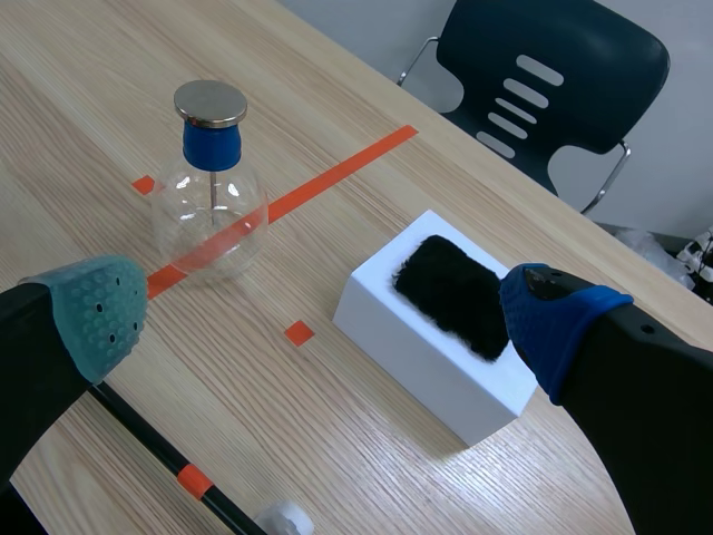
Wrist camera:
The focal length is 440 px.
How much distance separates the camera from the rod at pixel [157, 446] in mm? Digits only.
280

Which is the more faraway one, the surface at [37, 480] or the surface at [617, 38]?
surface at [617, 38]

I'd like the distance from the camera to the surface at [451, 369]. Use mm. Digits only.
311

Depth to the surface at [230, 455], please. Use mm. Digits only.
310

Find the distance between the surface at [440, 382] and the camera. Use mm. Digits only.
328

